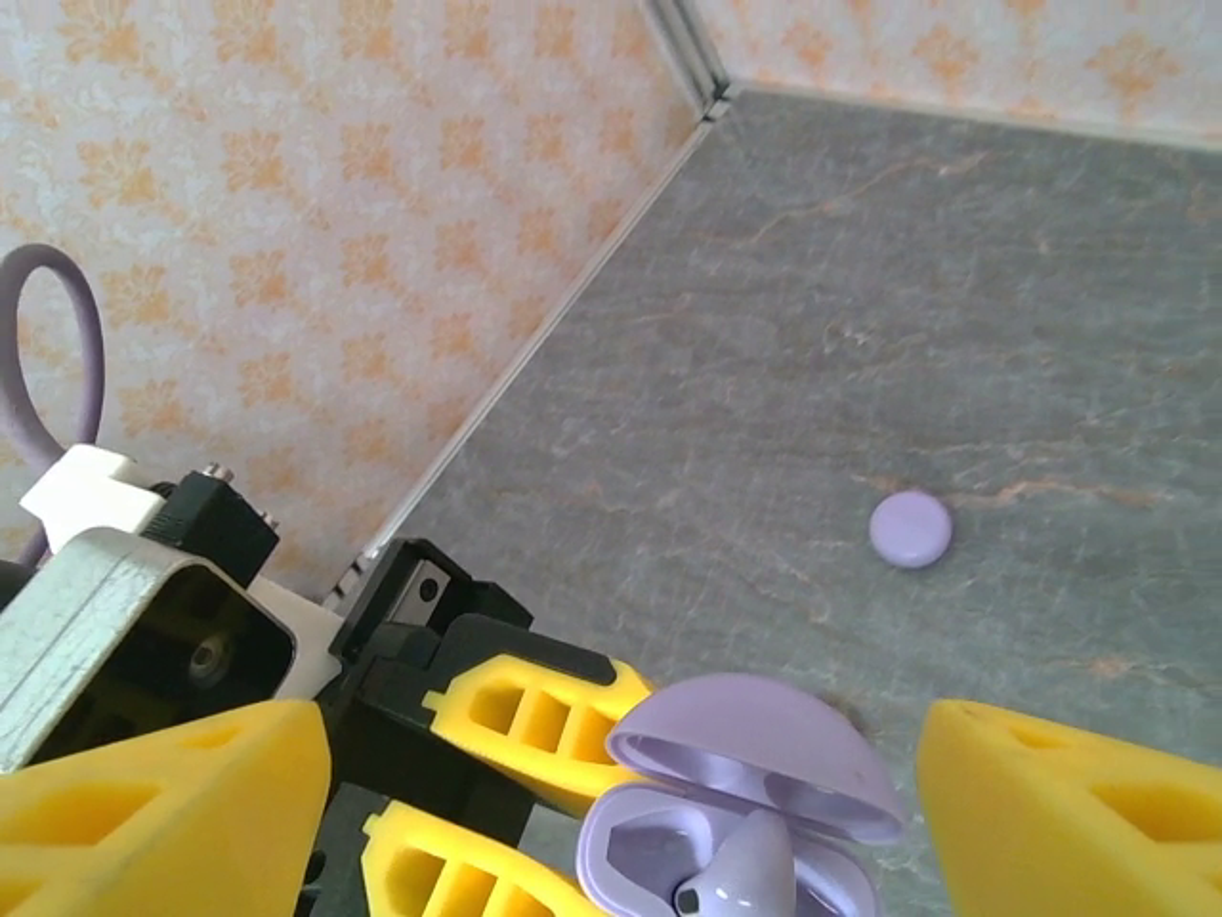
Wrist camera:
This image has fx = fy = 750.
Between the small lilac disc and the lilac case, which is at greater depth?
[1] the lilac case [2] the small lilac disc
[2]
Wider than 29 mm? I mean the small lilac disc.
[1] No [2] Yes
[2]
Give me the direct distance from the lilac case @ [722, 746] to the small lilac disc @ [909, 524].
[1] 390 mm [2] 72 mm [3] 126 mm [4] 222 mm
[1]
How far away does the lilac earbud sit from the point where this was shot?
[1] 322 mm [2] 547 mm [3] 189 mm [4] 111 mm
[4]
